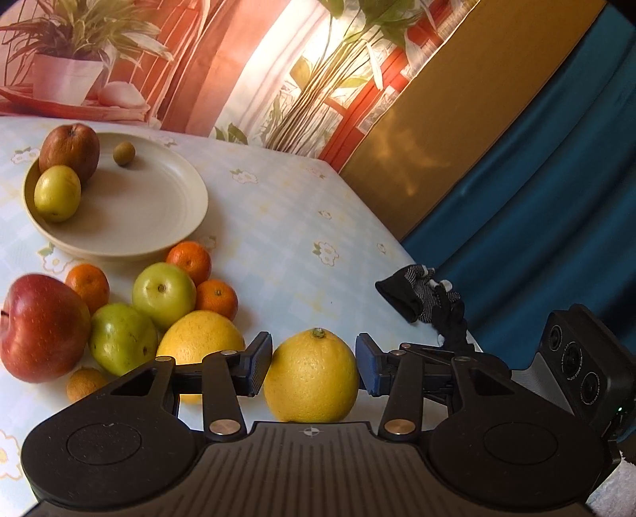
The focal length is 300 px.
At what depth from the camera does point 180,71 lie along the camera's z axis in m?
0.39

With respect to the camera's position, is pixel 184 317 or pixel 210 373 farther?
pixel 184 317

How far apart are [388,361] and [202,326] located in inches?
4.23

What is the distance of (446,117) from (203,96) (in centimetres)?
61.0

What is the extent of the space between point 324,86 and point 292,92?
0.240ft

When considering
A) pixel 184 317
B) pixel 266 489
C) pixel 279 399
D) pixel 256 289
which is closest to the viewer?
pixel 266 489

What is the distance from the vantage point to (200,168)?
0.36 meters

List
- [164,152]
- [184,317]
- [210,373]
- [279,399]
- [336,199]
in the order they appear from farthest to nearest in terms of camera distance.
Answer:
1. [336,199]
2. [164,152]
3. [184,317]
4. [279,399]
5. [210,373]

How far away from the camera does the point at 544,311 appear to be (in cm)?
52.8

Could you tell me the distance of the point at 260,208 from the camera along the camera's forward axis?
375 mm

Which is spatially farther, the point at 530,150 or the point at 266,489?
the point at 530,150

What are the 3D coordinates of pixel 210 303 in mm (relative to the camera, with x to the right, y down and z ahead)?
(-73, 25, 205)

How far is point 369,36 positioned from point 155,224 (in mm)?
570

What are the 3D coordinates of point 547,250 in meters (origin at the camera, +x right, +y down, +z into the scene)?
(0.566, -0.045, 0.546)

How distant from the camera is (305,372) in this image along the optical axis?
134 mm

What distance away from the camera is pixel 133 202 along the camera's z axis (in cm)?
25.1

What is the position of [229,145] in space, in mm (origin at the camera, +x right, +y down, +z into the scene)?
(-138, -208, 458)

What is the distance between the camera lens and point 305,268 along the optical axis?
343 mm

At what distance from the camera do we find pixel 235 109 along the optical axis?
0.52 metres

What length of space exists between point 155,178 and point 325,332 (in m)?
0.26

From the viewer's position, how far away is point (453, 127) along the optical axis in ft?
2.24

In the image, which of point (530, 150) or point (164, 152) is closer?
point (164, 152)

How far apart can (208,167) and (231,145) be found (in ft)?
0.37
